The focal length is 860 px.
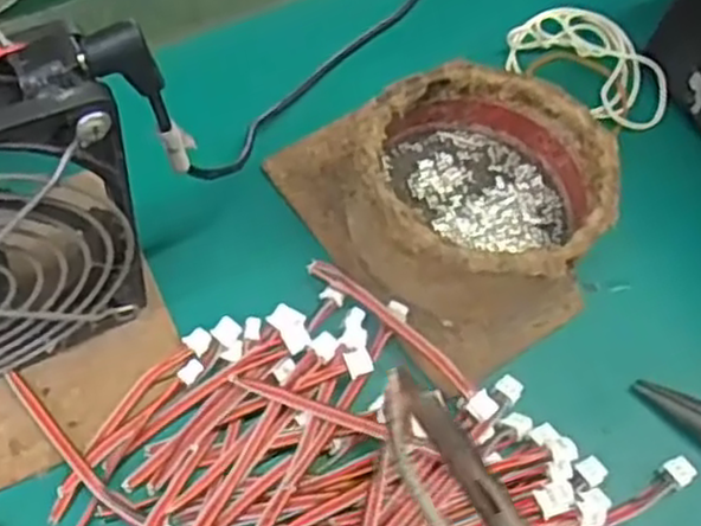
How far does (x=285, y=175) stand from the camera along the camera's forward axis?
323 millimetres

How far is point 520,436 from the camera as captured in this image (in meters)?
0.285

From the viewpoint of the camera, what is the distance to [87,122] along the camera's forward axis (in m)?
0.185

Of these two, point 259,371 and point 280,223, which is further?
point 280,223

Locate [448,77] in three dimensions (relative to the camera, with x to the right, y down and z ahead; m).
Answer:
(0.034, -0.066, 0.310)

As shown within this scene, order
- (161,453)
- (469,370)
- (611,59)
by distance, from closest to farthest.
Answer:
(161,453)
(469,370)
(611,59)

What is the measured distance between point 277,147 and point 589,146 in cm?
11.1

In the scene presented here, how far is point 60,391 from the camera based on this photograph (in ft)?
0.898

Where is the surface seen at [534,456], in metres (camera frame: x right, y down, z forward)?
(0.054, 0.058, 0.275)

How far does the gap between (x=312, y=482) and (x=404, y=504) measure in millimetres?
28

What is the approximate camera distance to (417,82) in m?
0.306

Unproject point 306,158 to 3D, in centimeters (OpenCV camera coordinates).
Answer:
(-1.7, -4.0, 32.8)

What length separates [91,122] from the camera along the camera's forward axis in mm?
185

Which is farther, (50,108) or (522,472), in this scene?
(522,472)

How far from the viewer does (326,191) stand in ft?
1.056

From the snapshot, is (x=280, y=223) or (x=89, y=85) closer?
(x=89, y=85)

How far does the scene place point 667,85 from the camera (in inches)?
14.15

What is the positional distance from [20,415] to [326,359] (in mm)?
99

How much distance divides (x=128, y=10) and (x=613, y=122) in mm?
204

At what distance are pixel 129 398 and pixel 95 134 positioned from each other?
0.378 ft

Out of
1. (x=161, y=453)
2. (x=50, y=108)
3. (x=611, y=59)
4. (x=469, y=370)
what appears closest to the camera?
(x=50, y=108)

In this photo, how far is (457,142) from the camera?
338mm

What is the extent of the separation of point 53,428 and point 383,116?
5.87 inches
